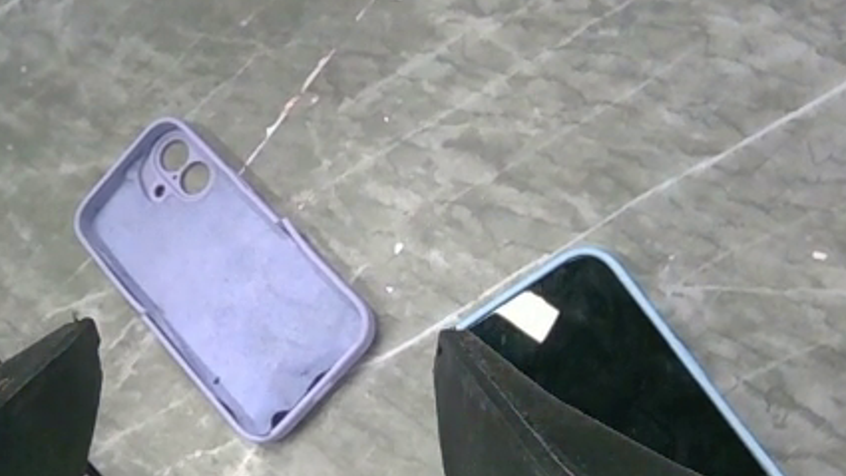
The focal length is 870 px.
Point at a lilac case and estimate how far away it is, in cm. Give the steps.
Location: (259, 321)
Edge pixels: (158, 338), (281, 219)
Size in pixels = sqrt((281 - 158)^2 + (338 - 219)^2) = 171 px
True size: about 7.8 cm
Distance = focal length * true size / size in pixels = 870 * 7.8 / 171 = 39.7 cm
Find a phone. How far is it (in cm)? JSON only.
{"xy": [576, 327], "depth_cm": 31.7}
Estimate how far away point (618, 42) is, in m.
0.349
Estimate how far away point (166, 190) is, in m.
0.410
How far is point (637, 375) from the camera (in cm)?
30.5
